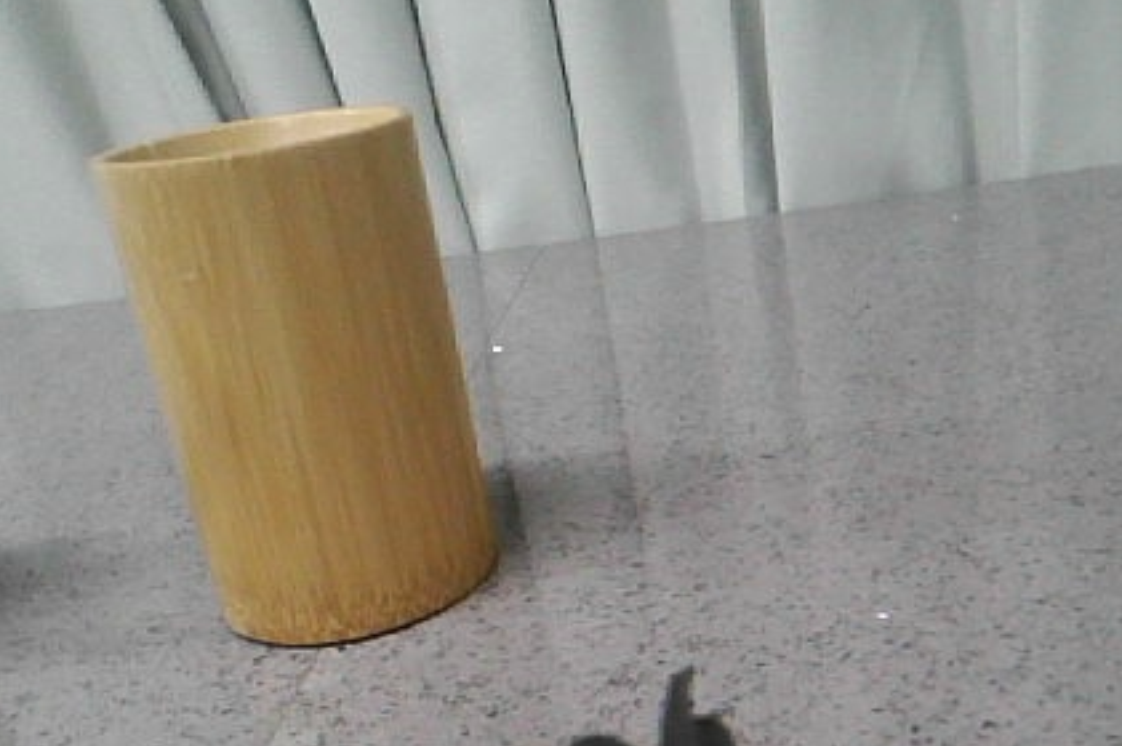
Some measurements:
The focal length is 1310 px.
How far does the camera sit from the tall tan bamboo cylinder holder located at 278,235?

31.3 cm.

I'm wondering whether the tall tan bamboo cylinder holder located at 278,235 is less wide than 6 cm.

Nope.

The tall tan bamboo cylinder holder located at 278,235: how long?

14.9 cm.

